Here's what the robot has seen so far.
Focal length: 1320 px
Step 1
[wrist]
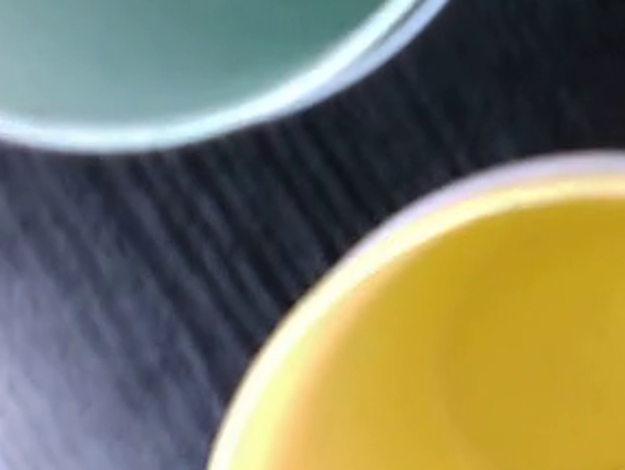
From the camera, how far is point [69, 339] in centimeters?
23.9
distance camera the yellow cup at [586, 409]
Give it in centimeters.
21.8
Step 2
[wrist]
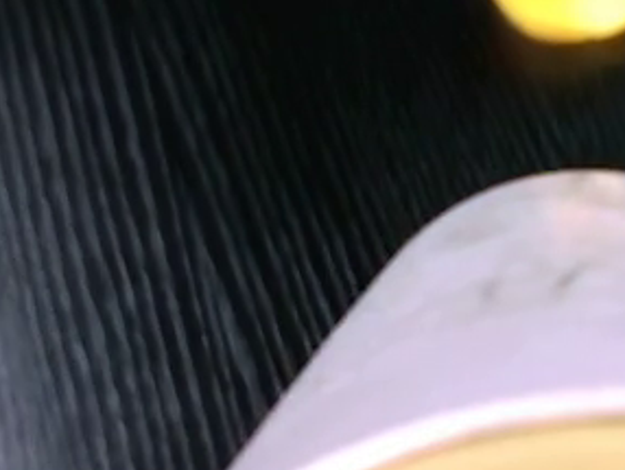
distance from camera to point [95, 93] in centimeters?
34.6
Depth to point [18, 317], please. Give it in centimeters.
33.9
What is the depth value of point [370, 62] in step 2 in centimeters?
33.2
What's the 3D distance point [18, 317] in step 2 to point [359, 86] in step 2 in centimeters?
10.3
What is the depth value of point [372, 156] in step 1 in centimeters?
22.4
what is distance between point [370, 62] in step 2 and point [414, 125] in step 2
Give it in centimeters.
2.0
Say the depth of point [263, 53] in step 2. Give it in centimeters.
33.9
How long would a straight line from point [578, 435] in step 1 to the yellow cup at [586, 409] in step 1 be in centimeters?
0.5
